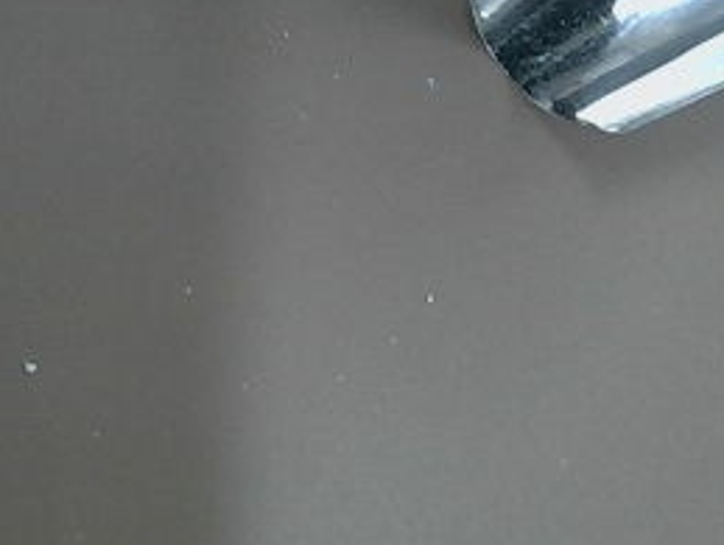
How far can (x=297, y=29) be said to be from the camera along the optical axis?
0.368 m

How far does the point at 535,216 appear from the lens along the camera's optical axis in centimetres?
37.1

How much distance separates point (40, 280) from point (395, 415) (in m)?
0.110

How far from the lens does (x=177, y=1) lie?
0.367 meters

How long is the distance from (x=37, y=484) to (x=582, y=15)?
206mm

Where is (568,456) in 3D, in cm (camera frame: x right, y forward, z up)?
(5.9, 37.6, -5.3)

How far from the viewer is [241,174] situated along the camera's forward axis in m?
0.371

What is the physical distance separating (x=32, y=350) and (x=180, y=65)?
93 mm

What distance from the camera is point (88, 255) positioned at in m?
0.374

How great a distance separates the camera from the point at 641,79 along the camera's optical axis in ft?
1.150

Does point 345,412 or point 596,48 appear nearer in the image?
point 596,48

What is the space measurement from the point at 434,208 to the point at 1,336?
5.16 inches

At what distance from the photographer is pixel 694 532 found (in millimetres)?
377

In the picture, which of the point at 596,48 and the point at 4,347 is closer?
the point at 596,48

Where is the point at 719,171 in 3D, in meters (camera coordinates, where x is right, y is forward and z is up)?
(0.102, 0.368, 0.029)

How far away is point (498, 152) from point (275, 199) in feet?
0.216

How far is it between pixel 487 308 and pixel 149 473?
0.109 m

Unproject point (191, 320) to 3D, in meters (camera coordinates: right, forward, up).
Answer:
(-0.049, 0.375, -0.014)

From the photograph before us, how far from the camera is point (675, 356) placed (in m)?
0.373

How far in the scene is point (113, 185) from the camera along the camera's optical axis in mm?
372

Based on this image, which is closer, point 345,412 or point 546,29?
point 546,29
